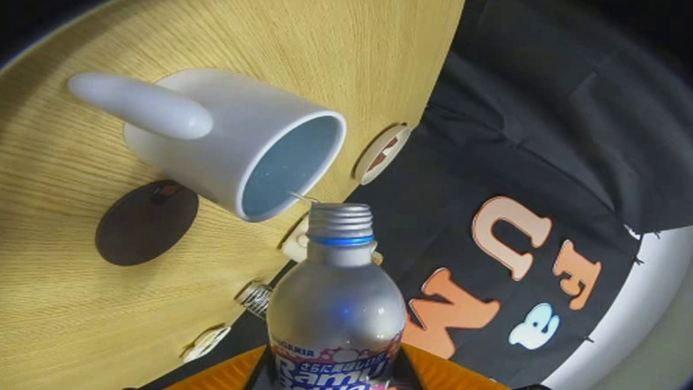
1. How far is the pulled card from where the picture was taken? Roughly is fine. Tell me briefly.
I can't see the pulled card here.
2. The silvery bottle at (337, 315) from pixel (188, 77), distance? Roughly is fine. Tell me briefly.
Straight line: 16 cm.
